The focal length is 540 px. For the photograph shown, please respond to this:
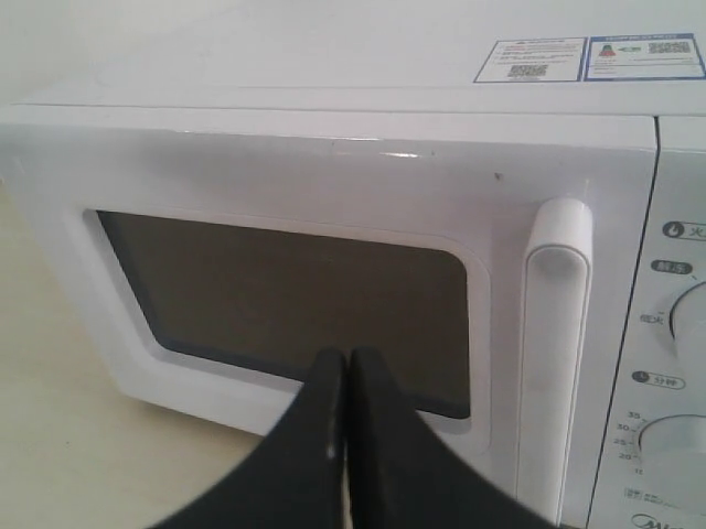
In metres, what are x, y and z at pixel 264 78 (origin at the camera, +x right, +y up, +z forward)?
(-0.048, 0.091, 0.305)

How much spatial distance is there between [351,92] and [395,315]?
114 millimetres

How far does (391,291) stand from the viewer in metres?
0.268

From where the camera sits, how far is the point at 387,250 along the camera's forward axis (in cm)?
25.0

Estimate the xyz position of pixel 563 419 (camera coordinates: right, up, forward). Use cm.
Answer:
(8.3, -7.0, 21.5)

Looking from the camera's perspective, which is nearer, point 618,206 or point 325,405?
point 325,405

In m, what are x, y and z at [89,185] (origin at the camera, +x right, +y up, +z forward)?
(-0.141, 0.031, 0.297)

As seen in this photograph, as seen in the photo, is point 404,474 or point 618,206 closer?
point 404,474

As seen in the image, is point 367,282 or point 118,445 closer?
point 367,282

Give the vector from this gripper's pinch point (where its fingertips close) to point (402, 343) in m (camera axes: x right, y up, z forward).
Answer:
(0.028, -0.022, 0.170)

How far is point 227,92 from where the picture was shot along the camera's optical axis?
0.292 m

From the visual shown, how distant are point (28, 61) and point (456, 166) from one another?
26.93 inches

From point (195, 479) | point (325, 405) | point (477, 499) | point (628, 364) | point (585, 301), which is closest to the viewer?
point (477, 499)

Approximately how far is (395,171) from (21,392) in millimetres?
441

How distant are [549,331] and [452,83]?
12.4 centimetres

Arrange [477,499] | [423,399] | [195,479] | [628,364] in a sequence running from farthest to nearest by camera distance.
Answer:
[195,479], [423,399], [628,364], [477,499]

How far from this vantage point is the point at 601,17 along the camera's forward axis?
0.309 meters

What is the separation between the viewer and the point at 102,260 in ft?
1.116

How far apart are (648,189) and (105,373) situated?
1.527 feet

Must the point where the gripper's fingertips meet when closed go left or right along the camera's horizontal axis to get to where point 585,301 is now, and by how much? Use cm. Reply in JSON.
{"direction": "right", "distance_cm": 7.9}

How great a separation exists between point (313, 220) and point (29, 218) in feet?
0.663

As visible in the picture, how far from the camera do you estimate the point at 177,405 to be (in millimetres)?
406

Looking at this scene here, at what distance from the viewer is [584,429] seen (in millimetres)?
260

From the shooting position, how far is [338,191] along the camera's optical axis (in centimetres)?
23.4

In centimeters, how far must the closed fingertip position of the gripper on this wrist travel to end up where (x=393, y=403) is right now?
3.1

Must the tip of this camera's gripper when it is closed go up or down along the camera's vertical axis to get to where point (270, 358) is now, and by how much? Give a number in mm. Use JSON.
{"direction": "down", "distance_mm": 44}

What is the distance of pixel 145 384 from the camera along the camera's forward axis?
0.410 metres
